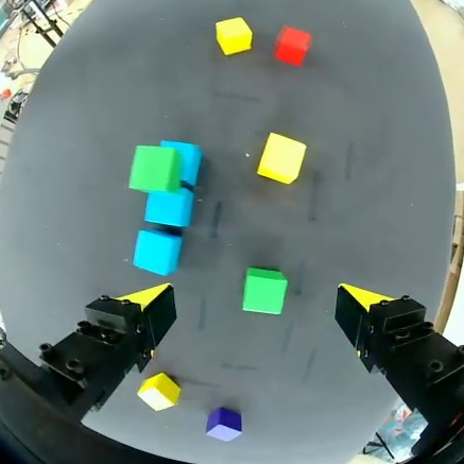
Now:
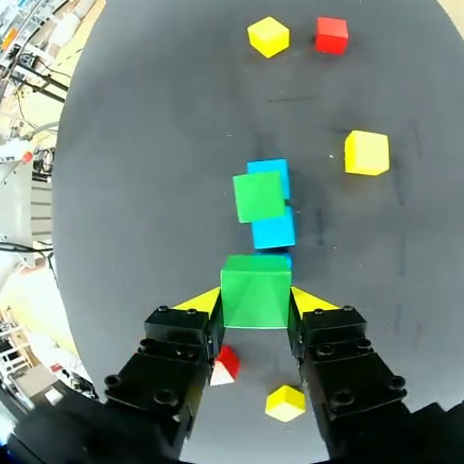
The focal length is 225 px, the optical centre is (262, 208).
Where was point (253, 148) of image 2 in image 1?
[181, 132]
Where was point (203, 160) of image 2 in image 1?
[136, 133]
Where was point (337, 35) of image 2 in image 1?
[295, 46]
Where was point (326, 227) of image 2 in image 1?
[223, 222]
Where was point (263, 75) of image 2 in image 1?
[217, 70]
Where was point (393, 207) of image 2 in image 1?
[300, 221]
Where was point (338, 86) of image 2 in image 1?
[281, 94]
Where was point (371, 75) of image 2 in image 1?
[320, 92]
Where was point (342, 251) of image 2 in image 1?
[234, 250]
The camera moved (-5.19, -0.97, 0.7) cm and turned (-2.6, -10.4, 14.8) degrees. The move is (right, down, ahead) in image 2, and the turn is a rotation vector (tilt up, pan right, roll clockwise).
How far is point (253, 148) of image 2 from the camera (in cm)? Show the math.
In image 1: (181, 132)
Lens distortion: too large to triangulate
Estimated depth ~ 20.1 cm
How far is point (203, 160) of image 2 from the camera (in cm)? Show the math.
In image 1: (136, 133)
Lens distortion: too large to triangulate
Estimated depth ~ 20.5 cm
